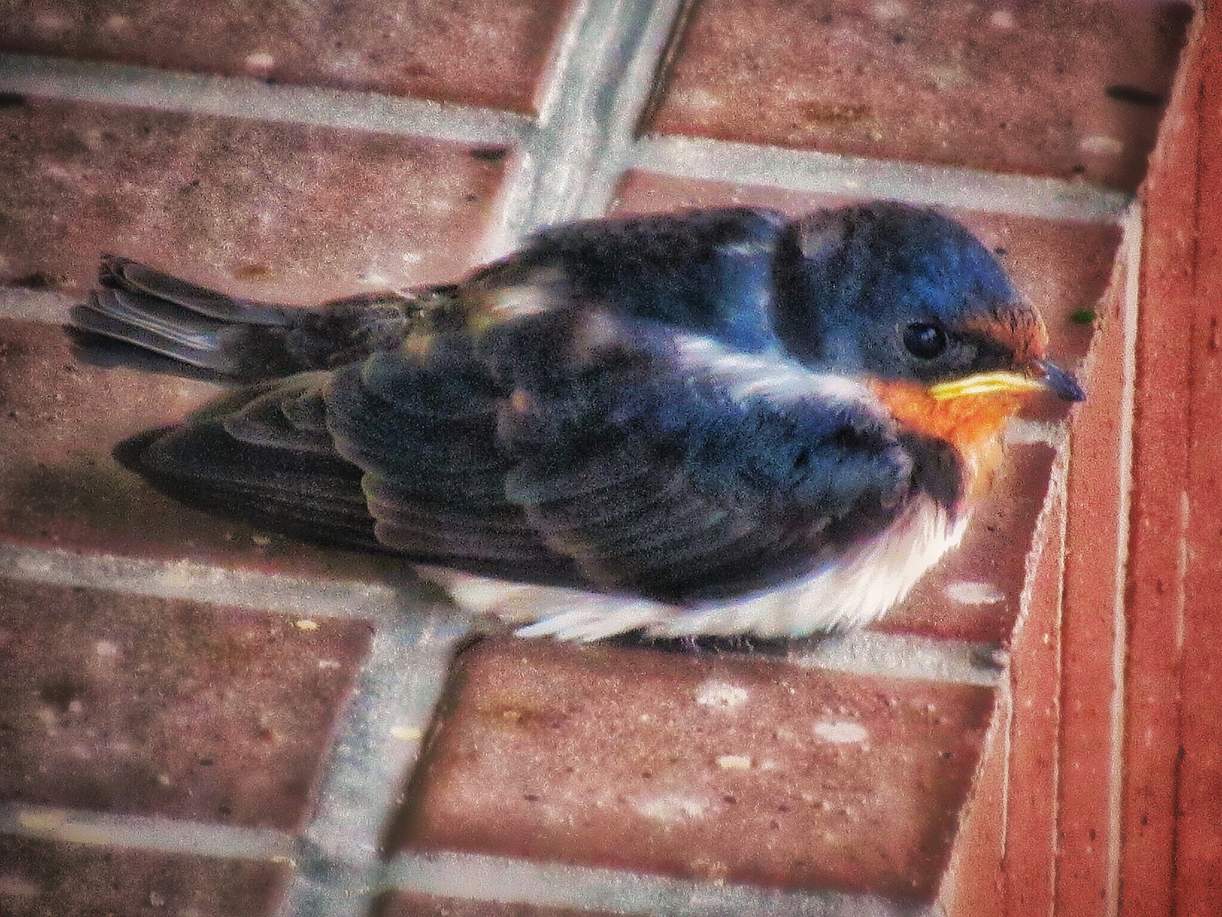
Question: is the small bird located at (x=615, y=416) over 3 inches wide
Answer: nope

